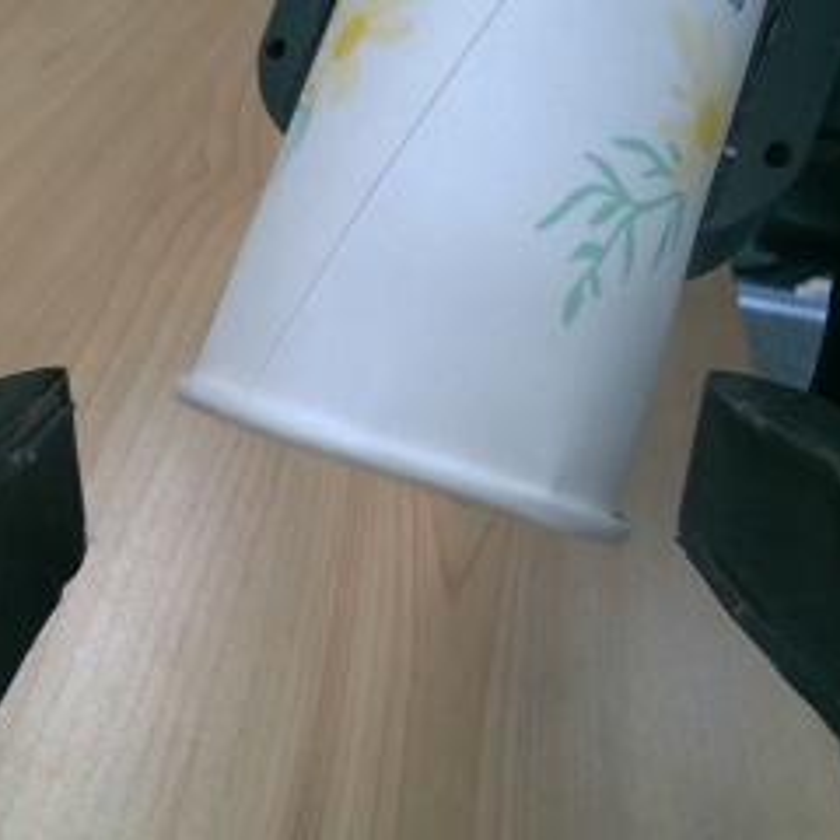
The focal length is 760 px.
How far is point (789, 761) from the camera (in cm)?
18.6
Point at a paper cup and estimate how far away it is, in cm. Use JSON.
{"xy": [435, 341], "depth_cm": 7.5}
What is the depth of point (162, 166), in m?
0.33
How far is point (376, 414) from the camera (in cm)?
7.6
